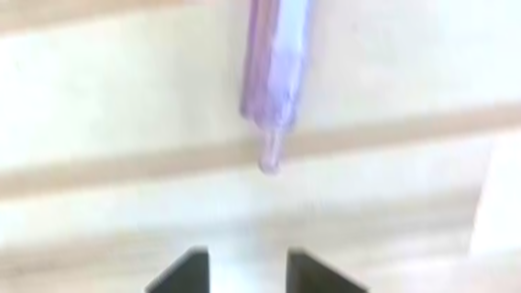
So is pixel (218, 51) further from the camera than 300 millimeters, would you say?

No.

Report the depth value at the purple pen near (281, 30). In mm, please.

107 millimeters.

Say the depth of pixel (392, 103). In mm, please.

120 millimeters.

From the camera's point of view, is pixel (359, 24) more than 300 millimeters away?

No.

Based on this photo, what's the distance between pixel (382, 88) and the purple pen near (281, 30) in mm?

30 millimeters.

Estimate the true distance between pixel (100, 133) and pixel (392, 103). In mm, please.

74 millimeters.

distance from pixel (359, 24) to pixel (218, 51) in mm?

32 millimeters.

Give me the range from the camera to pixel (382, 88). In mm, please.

117 millimeters.

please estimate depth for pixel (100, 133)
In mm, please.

113 millimeters.

